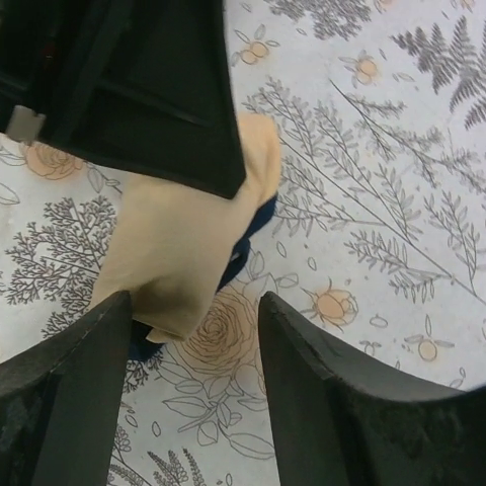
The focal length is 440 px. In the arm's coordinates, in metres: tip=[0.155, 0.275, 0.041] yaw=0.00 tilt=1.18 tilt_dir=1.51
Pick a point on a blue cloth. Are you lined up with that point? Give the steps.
Blue cloth: at (144, 348)
Spot straight below the gripper: (189, 305)
Offset right in the picture ~ -0.015 m
Offset up in the picture ~ -0.013 m
Picture right, in the arm's axes = (cos(yaw), sin(yaw)) = (cos(0.00), sin(0.00)) = (1.000, 0.000)
Picture up, in the arm's axes = (-sin(yaw), cos(yaw)) = (0.000, 1.000)
Move = offset right * picture right + offset up * picture up = -0.015 * (1.000, 0.000) + (-0.013) * (0.000, 1.000) = (-0.015, -0.013) m
Goal = tip + move = (0.155, 0.275) + (-0.015, -0.013) = (0.140, 0.262) m
Distance to move = sqrt((-0.015)**2 + (-0.013)**2) = 0.01985 m
Lined up (within 0.02 m)? 0.01985 < 0.02, so yes
